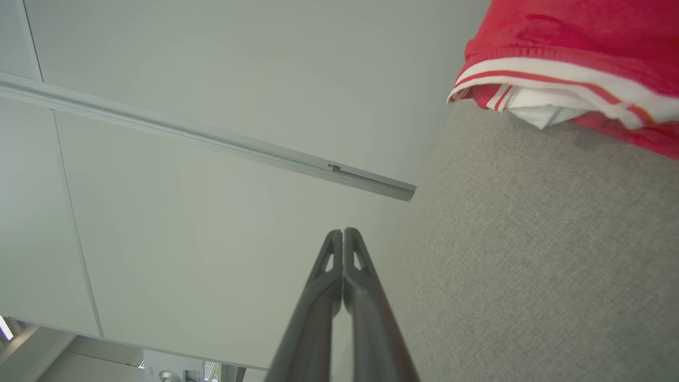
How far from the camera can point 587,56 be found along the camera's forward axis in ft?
0.40

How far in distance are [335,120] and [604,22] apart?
1.905 feet

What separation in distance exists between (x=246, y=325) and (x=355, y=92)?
3.058ft

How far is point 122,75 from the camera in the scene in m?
0.62

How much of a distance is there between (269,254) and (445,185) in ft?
2.24

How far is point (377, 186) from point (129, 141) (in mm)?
700

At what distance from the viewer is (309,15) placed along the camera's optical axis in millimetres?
561

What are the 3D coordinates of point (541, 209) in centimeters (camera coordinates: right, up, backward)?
(14.3, 0.1, -18.0)

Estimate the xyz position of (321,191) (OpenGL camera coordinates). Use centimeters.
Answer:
(-5.1, 5.8, -77.1)

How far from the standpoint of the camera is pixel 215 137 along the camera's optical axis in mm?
694

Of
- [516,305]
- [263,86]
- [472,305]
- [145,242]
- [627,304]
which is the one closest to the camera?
[627,304]

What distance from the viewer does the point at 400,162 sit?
712 mm

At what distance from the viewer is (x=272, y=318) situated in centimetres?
100.8

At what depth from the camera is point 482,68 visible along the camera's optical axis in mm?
178

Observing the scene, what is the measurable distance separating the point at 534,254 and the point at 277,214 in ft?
2.32

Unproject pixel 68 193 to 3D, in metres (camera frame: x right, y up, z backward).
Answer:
(-0.836, 0.053, -0.779)

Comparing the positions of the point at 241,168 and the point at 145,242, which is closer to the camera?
the point at 241,168

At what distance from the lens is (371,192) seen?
770 millimetres

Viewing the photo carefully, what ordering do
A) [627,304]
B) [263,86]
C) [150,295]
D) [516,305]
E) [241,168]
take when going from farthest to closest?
[150,295] > [241,168] > [263,86] > [516,305] > [627,304]

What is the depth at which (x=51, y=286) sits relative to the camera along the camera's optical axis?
37.00 inches

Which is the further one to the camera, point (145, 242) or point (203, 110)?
point (145, 242)

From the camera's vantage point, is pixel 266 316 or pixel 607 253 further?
pixel 266 316

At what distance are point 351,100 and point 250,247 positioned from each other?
0.56 m
